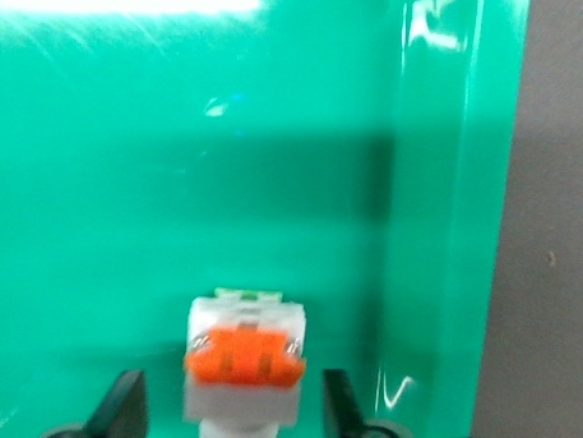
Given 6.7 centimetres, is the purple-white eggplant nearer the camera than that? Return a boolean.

I can't find the purple-white eggplant in this picture.

